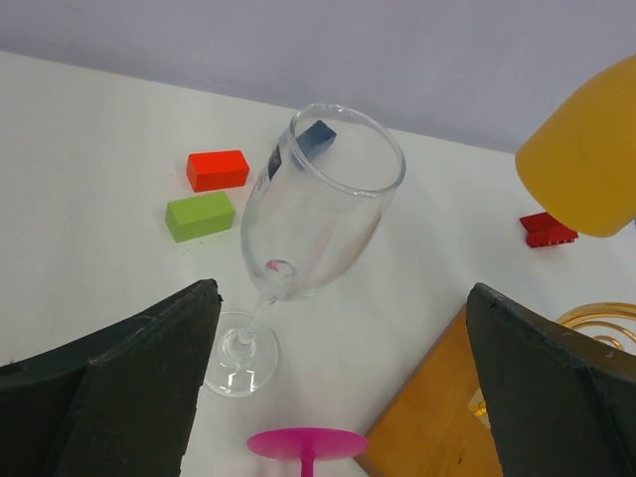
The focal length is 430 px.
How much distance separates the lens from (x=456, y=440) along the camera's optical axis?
1.059ft

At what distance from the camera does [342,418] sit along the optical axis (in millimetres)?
322

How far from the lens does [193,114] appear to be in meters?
0.458

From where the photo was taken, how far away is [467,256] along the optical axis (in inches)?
18.85

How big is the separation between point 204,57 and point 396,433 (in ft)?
1.366

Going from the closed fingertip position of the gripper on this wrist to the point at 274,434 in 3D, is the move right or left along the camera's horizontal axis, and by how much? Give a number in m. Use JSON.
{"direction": "left", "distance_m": 0.031}

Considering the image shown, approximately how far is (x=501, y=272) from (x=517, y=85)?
27.1 cm

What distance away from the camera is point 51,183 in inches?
13.97

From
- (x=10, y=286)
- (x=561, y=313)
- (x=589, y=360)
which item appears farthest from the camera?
(x=561, y=313)

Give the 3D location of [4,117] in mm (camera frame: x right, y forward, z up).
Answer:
(-267, 376, 103)

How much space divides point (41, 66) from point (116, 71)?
0.068m

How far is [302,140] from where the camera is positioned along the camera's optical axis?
0.171 meters

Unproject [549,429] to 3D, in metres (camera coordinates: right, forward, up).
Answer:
(0.048, 0.086, -0.040)

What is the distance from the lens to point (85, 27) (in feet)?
1.388

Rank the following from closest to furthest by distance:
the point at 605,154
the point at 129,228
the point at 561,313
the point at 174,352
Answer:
the point at 174,352
the point at 605,154
the point at 129,228
the point at 561,313

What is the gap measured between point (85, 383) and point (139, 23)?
44.7 centimetres

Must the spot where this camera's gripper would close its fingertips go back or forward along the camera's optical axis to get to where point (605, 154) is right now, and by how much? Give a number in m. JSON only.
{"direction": "forward", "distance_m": 0.075}

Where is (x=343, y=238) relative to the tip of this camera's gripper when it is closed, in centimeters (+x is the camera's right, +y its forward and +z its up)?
(0.3, 2.6, 1.9)

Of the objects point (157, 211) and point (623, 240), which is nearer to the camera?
point (157, 211)

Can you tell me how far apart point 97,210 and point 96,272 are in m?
0.059

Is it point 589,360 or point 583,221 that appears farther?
point 583,221

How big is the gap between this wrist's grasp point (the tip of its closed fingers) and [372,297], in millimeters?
256

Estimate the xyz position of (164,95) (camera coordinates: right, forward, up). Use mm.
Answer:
(-161, 459, 150)

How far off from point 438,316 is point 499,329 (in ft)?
1.025

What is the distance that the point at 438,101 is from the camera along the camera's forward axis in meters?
0.575

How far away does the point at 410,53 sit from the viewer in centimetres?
50.7

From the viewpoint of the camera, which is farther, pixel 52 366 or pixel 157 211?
pixel 157 211
